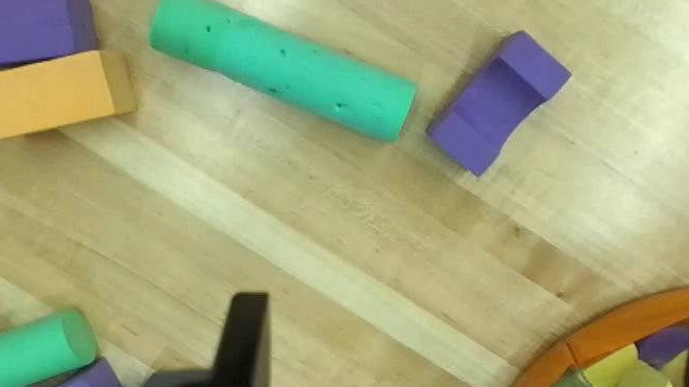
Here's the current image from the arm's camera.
In the frame, which way do you look from the yellow block seen at (63, 91) to find the purple block seen at (21, 28): down or up?
Up.

Imagine someone sliding the green cylinder seen at (202, 33) over to the purple block seen at (21, 28). Right or left, in the image?
Left.

In the picture, is the yellow block seen at (63, 91) further left or further right than the green cylinder seen at (202, 33)?
Left.

Based on the image, is the green cylinder seen at (202, 33) more than 2.9 inches across? Yes or no?
No.

